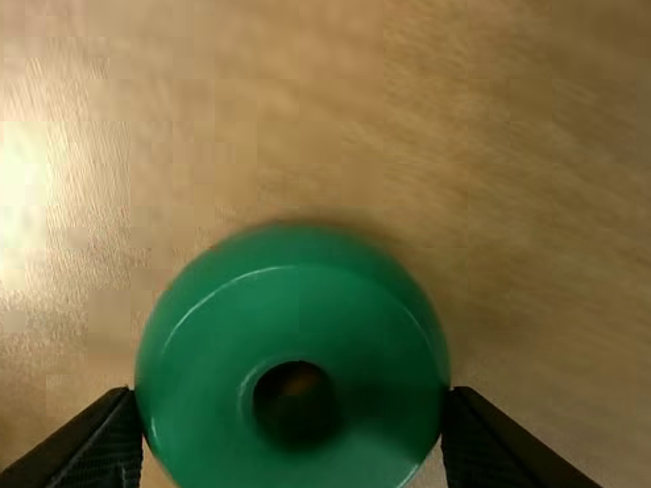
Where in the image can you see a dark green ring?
(293,479)

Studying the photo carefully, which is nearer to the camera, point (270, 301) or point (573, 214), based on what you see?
point (270, 301)

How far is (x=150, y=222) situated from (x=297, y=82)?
39 millimetres

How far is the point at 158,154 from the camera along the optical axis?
0.10 metres

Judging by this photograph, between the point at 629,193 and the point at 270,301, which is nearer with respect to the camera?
the point at 270,301

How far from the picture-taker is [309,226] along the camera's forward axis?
0.330 feet

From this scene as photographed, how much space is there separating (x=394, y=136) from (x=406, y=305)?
33mm

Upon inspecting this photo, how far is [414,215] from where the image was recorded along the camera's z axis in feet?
0.34

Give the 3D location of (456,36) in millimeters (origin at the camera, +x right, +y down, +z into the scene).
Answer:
(25, -39, 96)

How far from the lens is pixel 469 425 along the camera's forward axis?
0.273 feet

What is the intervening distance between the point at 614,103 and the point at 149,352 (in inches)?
3.92

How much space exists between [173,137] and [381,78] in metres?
0.04

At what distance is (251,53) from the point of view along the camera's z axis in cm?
9.3

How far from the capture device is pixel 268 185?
0.10m

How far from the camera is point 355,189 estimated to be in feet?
0.33

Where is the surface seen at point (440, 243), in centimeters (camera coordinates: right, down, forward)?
(2.3, 0.0, 10.5)

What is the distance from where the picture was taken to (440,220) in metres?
0.10
